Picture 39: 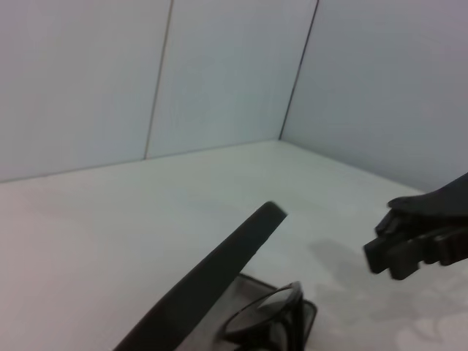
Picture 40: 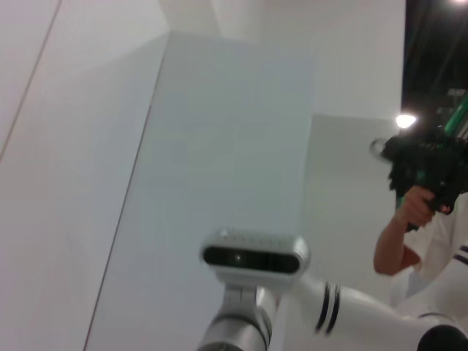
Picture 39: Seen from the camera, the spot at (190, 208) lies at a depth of 45.8 cm.
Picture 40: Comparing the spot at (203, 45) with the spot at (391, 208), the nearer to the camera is the spot at (203, 45).
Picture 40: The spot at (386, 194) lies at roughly 193.2 cm from the camera.
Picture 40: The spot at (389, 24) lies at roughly 223.3 cm from the camera.
